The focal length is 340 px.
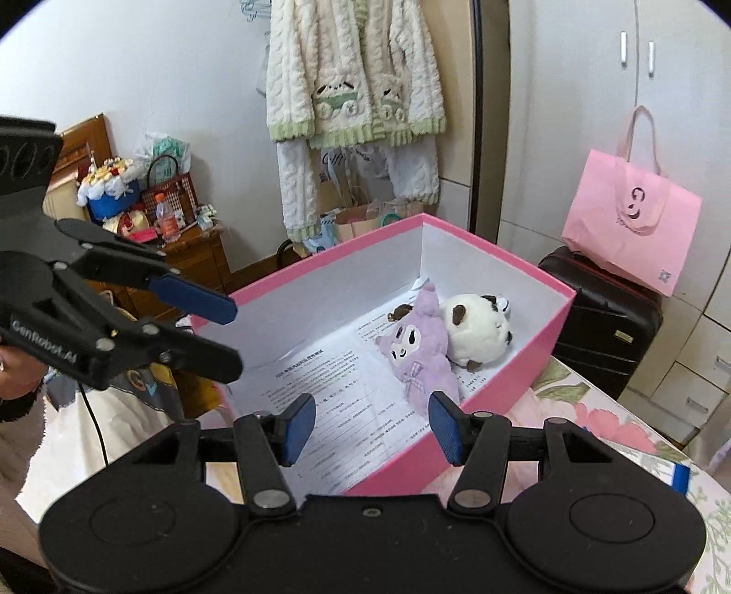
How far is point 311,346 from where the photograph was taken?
0.383 m

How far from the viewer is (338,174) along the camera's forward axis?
146.5 centimetres

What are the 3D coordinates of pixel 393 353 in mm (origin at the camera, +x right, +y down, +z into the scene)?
(22, 28, 335)

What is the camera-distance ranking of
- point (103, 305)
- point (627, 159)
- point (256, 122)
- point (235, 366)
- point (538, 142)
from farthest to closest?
point (256, 122)
point (538, 142)
point (627, 159)
point (235, 366)
point (103, 305)

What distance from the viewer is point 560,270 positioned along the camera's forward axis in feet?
2.392

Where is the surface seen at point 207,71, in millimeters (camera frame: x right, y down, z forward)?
(-654, -1014, 968)

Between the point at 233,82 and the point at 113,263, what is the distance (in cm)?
138.9

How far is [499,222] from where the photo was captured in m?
1.046

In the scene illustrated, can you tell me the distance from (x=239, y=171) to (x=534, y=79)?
1.214m

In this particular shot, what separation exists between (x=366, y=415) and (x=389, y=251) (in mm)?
185

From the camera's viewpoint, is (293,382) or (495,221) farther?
(495,221)

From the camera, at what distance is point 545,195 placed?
0.825m

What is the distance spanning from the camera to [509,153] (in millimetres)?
835

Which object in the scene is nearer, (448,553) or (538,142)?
(448,553)

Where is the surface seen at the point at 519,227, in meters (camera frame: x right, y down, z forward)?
(0.454, -0.296, 0.946)

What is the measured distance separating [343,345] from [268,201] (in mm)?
1339

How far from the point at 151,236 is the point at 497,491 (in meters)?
1.244

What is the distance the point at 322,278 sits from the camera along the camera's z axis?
1.131ft

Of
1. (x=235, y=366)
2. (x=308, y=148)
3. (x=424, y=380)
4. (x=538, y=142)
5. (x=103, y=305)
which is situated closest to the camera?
(x=103, y=305)

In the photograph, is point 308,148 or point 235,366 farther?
point 308,148

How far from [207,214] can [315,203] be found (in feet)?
1.488

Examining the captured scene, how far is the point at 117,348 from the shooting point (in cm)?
10.5

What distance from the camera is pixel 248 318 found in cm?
30.9
